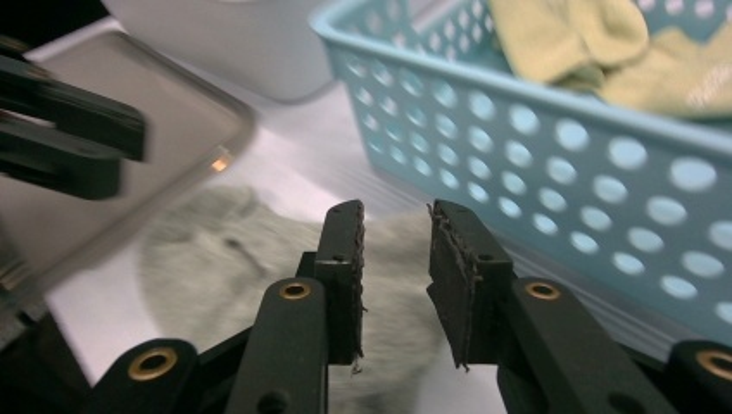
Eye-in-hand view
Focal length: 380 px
Can you tell how far the spot at pixel (52,171) is from the camera? (in meters) Just the number.
0.14
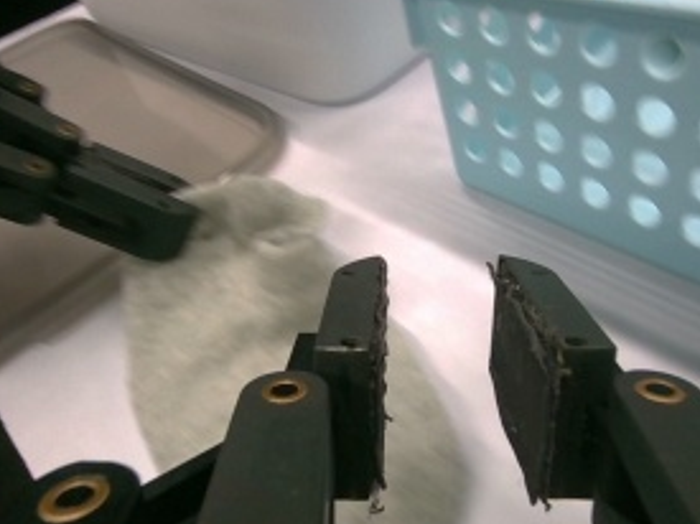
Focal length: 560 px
Can you tell how far the spot at pixel (194,288) is from the camera? (in meters) Just the number.
0.19
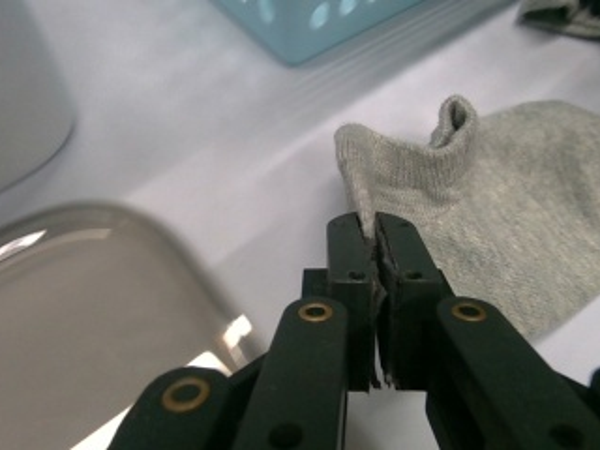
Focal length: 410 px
Can you tell how far the spot at pixel (214,60) is from the camera? (in meters) Just the number.
0.17
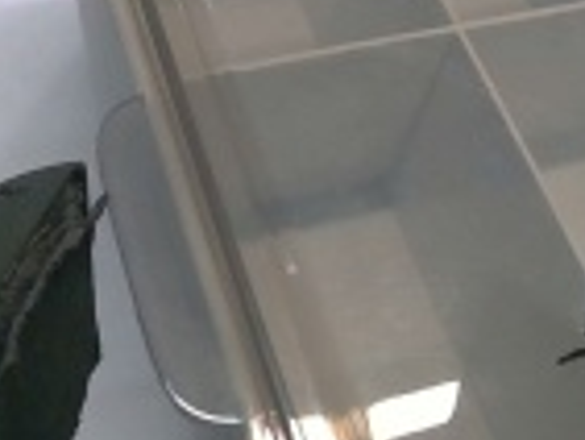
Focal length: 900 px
Can you tell how far the spot at pixel (105,413) is from the camera? (in meters) Just the number.
0.18
